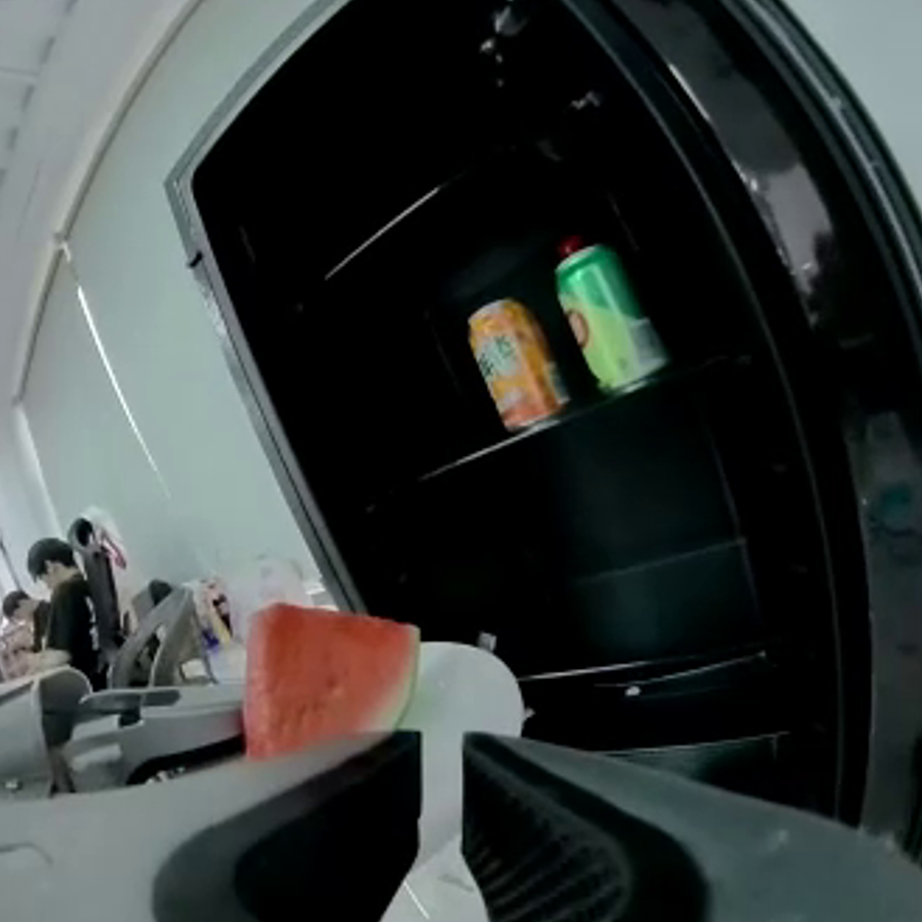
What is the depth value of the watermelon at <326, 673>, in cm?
15.6cm
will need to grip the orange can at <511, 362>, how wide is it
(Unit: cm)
6.3cm
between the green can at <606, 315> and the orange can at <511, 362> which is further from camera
The orange can
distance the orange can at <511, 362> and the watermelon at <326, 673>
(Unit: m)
0.286m
